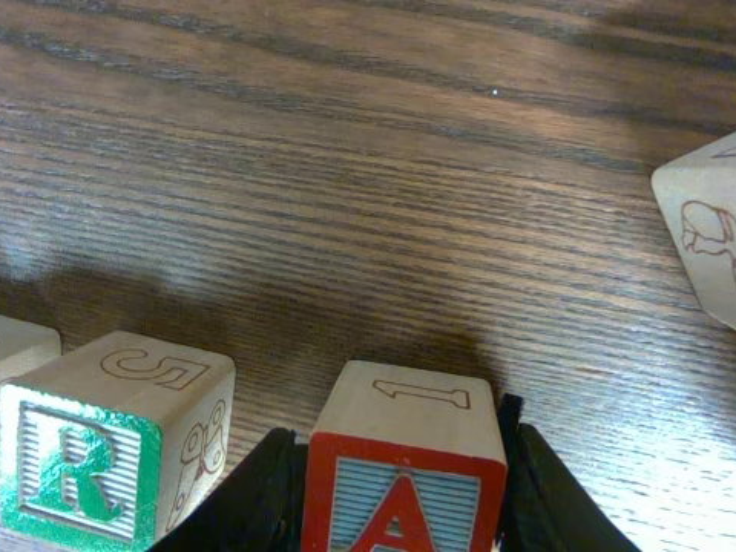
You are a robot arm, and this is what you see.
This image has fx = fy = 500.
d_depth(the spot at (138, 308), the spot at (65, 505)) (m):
0.025
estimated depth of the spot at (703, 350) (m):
0.095
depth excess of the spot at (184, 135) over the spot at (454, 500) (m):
0.026
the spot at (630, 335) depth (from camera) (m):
0.097
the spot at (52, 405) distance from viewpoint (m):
0.084
